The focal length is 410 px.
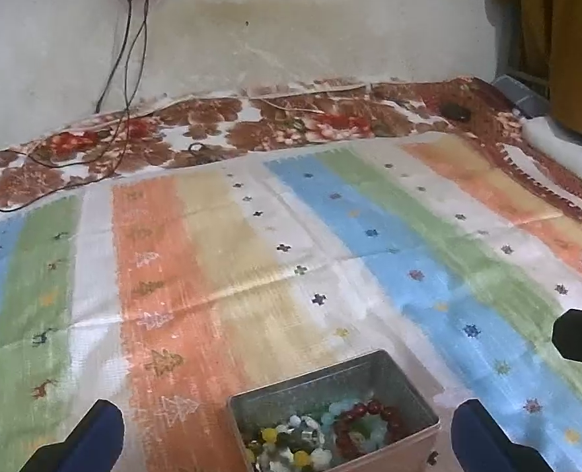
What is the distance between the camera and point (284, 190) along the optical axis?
2.404 feet

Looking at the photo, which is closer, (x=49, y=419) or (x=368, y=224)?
(x=49, y=419)

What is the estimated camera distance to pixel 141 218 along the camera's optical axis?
2.130 feet

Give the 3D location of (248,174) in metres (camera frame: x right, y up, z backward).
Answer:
(-0.084, 0.122, -0.796)

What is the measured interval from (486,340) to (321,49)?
0.989m

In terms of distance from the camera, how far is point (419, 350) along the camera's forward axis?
40.4 cm

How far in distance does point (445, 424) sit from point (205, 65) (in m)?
1.041

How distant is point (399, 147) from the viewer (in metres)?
0.946

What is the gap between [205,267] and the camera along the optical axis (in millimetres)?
535

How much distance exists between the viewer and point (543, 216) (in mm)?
689

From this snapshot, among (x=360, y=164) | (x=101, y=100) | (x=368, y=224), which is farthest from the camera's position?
(x=101, y=100)

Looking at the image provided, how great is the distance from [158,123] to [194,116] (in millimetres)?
97

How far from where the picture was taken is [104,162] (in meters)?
0.859

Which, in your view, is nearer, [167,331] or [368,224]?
[167,331]

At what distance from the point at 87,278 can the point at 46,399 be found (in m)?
0.205

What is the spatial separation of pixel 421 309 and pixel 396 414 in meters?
0.180

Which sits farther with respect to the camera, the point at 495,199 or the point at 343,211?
the point at 495,199

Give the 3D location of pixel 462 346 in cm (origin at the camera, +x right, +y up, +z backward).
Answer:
(18.9, -11.7, -40.7)

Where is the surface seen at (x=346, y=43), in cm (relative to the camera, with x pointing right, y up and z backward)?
(16.7, 59.4, -113.6)

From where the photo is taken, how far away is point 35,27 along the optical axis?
816 mm

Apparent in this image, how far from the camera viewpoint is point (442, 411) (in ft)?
1.083

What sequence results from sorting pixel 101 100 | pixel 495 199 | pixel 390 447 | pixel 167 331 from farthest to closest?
pixel 101 100, pixel 495 199, pixel 167 331, pixel 390 447

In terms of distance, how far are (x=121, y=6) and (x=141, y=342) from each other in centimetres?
91.0
